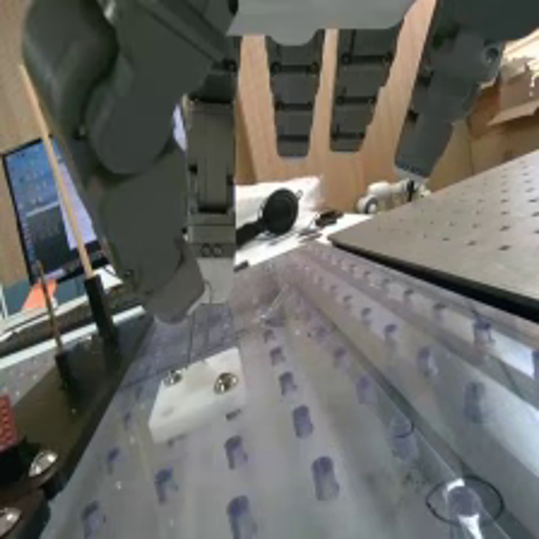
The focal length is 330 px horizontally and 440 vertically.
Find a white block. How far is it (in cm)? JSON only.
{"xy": [193, 403], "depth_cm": 13.4}
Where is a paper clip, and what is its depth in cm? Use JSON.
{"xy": [191, 335], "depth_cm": 23.2}
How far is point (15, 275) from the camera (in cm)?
249.1
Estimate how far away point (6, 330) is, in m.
1.064
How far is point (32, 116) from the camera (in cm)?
247.1
